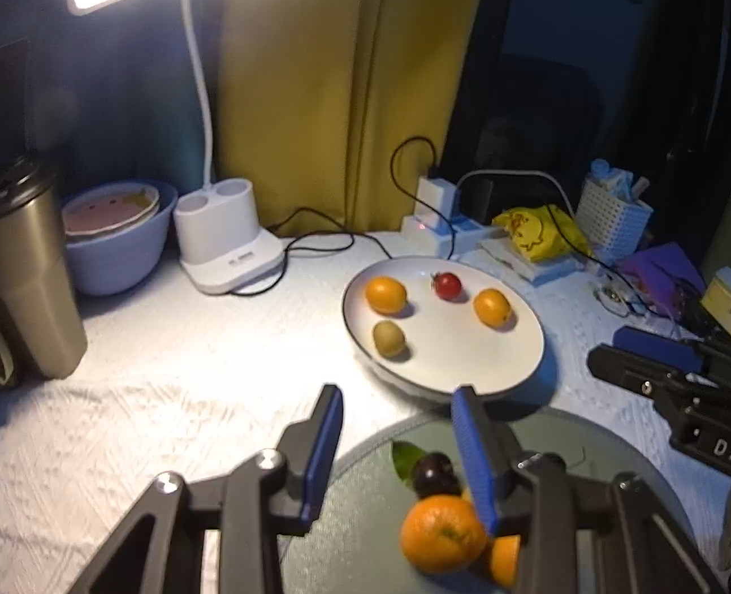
Input: how far away is the spot at pixel 142,206 from the camera in this shot
Output: approx. 11.5 inches
Input: how far away is the spot at pixel 583,225 from the camera in this shot
Output: approx. 18.4 inches
Input: how far away is the spot at pixel 297,433 from the camera in this shot
Output: approx. 3.5 inches
Input: how far away is the spot at pixel 611,177 from the camera in this shot
Output: approx. 15.6 inches
Input: how far away is the spot at pixel 455,526 from the camera in this shot
Output: approx. 5.2 inches
